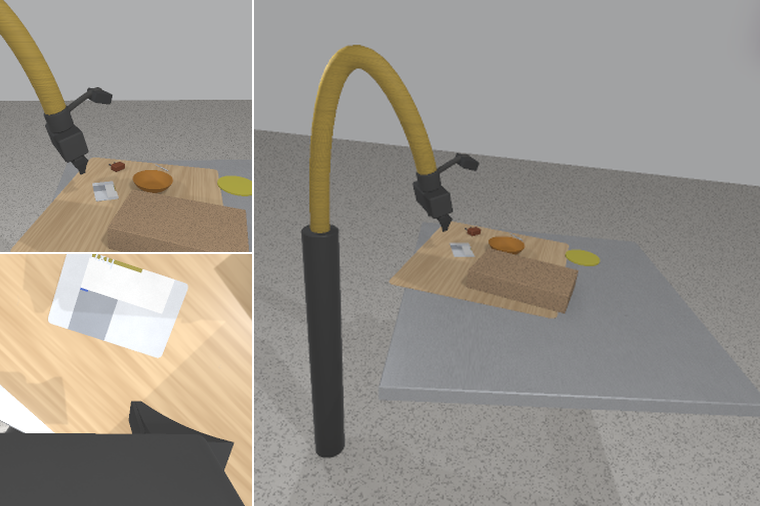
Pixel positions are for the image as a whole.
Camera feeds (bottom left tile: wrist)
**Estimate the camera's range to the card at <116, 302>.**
about 21.1 cm

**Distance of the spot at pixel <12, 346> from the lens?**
about 21.0 cm

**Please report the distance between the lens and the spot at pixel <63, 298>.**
about 20.6 cm

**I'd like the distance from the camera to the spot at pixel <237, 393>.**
about 23.9 cm

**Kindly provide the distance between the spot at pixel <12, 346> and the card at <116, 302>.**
about 8.1 cm

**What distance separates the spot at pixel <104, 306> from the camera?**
about 21.1 cm

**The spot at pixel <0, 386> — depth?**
about 21.6 cm

